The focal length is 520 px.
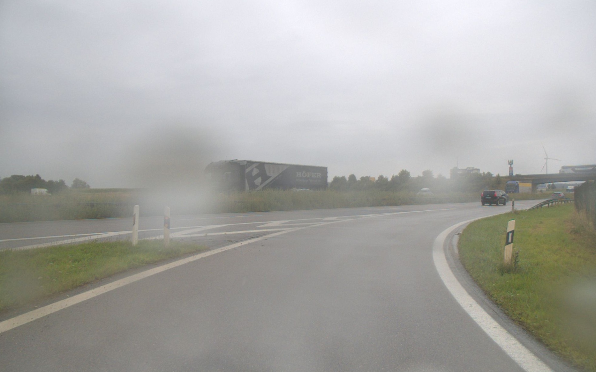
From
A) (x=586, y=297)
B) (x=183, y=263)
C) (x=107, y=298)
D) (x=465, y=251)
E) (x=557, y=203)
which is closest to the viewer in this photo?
(x=107, y=298)

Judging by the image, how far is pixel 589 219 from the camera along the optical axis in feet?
50.3

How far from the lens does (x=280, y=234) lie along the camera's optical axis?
53.9 ft

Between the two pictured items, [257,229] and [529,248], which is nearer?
[529,248]

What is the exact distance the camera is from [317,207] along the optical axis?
1587 inches

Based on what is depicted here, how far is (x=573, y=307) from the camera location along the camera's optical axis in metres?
6.65

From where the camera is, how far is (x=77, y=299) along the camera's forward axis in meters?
6.82

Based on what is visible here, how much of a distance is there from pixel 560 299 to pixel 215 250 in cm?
754

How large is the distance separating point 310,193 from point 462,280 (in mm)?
32888

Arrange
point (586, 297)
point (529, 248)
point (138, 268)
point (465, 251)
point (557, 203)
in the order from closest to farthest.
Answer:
point (586, 297), point (138, 268), point (465, 251), point (529, 248), point (557, 203)

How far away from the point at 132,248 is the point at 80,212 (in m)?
14.3

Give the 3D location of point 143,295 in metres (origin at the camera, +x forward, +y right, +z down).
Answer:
(7.05, -2.10, 1.43)

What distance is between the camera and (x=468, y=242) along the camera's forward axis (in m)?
13.5

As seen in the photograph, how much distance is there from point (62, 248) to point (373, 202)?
129ft

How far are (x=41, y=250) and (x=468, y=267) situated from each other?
8.63m

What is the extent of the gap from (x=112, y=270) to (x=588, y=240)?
497 inches

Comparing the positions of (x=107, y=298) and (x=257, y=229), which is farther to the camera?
(x=257, y=229)

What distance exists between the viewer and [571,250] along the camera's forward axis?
43.6 feet

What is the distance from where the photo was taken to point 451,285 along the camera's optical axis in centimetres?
839

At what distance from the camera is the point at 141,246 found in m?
11.7

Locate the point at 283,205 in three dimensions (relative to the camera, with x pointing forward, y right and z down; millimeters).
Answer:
(37004, -1010, 1356)

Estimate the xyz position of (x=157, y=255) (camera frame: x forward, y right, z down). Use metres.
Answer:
(10.35, -2.82, 1.33)

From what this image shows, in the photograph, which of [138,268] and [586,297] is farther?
[138,268]
